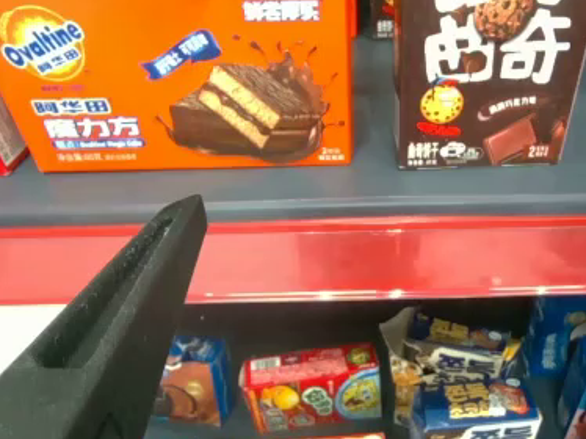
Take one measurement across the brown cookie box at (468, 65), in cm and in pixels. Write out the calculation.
Real span ≈ 9.4 cm
Opposite edges: (395, 65), (583, 65)
Span in pixels = 583 - 395 = 188 px
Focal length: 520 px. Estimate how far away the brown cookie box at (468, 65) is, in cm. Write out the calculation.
Depth = focal length × real span / span in pixels = 520 × 9.4 / 188 = 26.0 cm
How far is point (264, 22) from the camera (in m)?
0.238
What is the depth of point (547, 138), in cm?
28.2
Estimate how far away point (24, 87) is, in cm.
25.5
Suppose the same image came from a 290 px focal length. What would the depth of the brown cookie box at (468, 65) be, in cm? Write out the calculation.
Depth = focal length × real span / span in pixels = 290 × 9.4 / 188 = 14.5 cm
